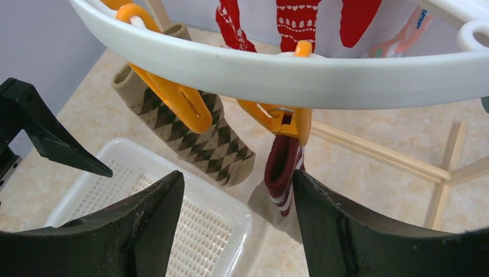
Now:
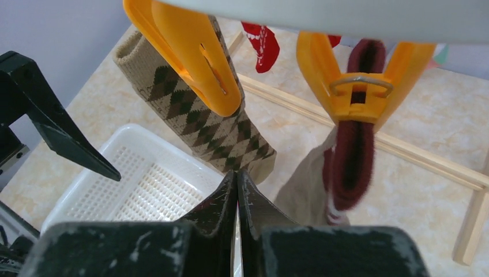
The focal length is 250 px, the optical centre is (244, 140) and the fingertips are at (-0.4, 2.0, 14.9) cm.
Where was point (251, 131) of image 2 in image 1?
[230, 136]
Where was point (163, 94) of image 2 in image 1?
[151, 109]
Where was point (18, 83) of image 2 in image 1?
[24, 106]
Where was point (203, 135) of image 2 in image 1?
[187, 141]
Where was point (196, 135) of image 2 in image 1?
[180, 141]
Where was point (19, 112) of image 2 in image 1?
[17, 128]
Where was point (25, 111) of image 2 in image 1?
[22, 127]
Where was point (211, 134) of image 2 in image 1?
[194, 140]
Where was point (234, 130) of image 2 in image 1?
[215, 136]
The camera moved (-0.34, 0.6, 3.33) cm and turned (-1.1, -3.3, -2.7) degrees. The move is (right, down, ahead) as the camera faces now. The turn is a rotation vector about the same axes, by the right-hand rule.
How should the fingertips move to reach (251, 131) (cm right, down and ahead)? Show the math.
In image 1: (230, 136)
Lens distortion: small
Without the rotation = (230, 136) rotated by (1.1, 3.3, 2.7) degrees = (245, 131)
Disparity in x = 245 − 251 = -6 px, too small to triangulate
Depth by eye ≈ 29.9 cm
Right of the camera = (x − centre x) × depth / focal length = (251 − 244) × 29.9 / 250 = 0.8 cm
Down from the camera = (y − centre y) × depth / focal length = (131 − 140) × 29.9 / 250 = -1.1 cm
Offset = (right, down, depth) − fingertips = (0.8, -1.1, 29.9) − (-0.4, 2.0, 14.9) = (1.2, -3.1, 15.0) cm
Between the fingers? no
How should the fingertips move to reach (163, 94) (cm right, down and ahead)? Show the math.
In image 1: (151, 109)
Lens distortion: small
Without the rotation = (151, 109) rotated by (1.1, 3.3, 2.7) degrees = (168, 101)
Disparity in y = 101 − 94 = 7 px, too small to triangulate
Depth by eye ≈ 16.7 cm
Right of the camera = (x − centre x) × depth / focal length = (163 − 244) × 16.7 / 250 = -5.4 cm
Down from the camera = (y − centre y) × depth / focal length = (94 − 140) × 16.7 / 250 = -3.1 cm
Offset = (right, down, depth) − fingertips = (-5.4, -3.1, 16.7) − (-0.4, 2.0, 14.9) = (-5.0, -5.1, 1.8) cm
Between the fingers? no
